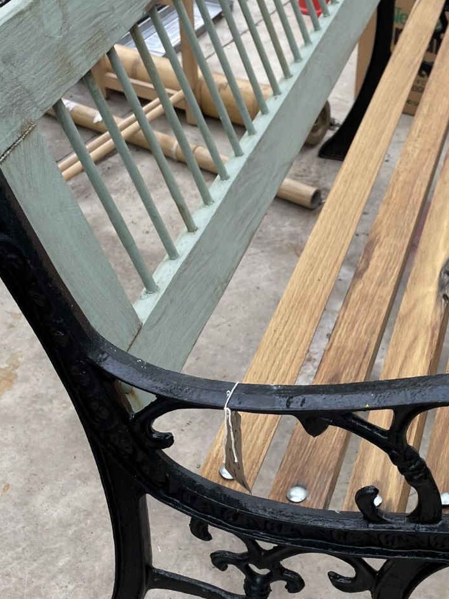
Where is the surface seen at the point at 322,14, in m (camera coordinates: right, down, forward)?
(0.24, -0.70, 2.26)

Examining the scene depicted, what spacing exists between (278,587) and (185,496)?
2.28 ft

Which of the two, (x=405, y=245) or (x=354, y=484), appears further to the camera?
(x=405, y=245)

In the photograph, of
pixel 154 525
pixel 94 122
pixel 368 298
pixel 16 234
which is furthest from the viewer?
pixel 94 122

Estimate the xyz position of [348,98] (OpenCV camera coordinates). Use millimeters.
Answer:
(485, -778, 3574)

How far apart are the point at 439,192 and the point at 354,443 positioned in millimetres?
622

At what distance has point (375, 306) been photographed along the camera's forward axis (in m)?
1.61

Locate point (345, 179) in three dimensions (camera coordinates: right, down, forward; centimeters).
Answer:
(25, -25, 191)

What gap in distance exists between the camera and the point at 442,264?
169cm

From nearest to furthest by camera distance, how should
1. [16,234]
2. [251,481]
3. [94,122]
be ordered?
[16,234], [251,481], [94,122]

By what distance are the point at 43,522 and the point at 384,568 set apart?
97 cm

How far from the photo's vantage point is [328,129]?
3.31 m

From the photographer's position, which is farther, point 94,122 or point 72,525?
point 94,122

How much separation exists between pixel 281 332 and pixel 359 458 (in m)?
0.26

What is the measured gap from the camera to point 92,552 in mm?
1945

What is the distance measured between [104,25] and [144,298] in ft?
1.32

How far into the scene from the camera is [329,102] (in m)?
3.48

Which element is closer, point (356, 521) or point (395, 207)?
point (356, 521)

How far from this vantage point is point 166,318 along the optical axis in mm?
1466

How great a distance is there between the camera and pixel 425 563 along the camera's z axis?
4.01ft

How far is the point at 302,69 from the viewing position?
2036mm

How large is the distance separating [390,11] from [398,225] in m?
1.20

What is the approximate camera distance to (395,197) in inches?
74.2
